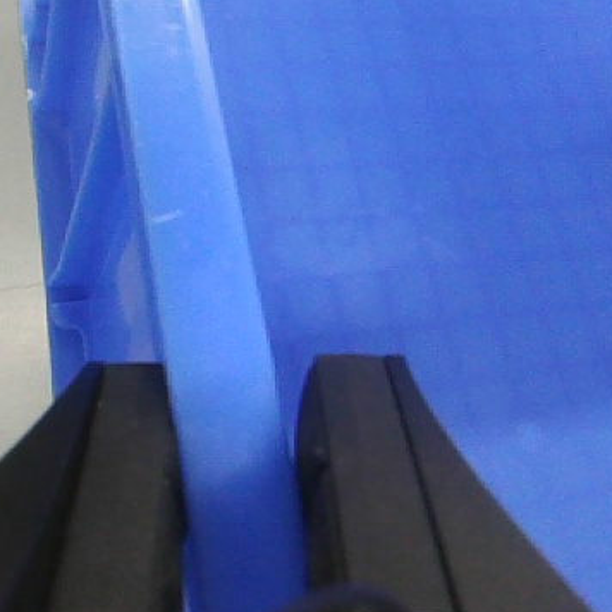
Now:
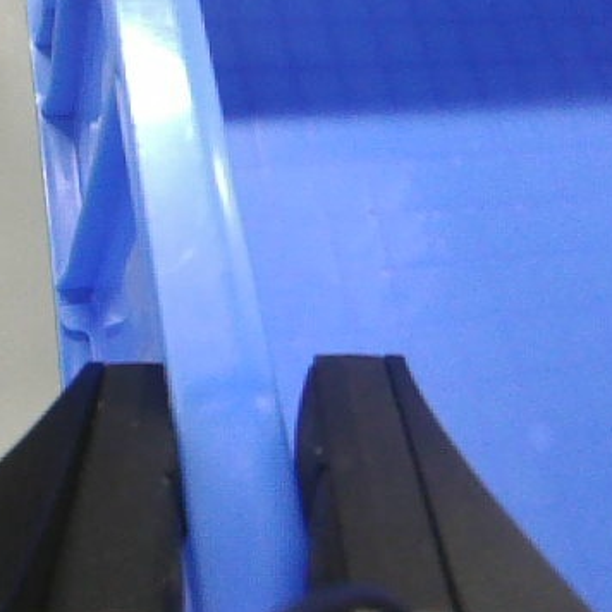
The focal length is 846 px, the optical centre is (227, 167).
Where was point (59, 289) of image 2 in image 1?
[53, 289]
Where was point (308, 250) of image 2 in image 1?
[304, 248]
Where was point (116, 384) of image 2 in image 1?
on the gripper
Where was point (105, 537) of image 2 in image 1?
on the gripper
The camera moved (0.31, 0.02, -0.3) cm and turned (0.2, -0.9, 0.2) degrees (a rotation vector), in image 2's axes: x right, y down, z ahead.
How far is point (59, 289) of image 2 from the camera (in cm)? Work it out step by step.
In image 1: (53, 289)
Lens distortion: small
Without the rotation = (53, 289) rotated by (-0.2, 0.9, -0.2) degrees = (67, 292)
Parallax in x = 67 - 59 = 8 px, too small to triangulate
Depth ≈ 28.8 cm
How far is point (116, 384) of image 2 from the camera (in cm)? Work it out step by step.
In image 1: it moves with the camera, so can't triangulate
Depth ≈ 11.3 cm
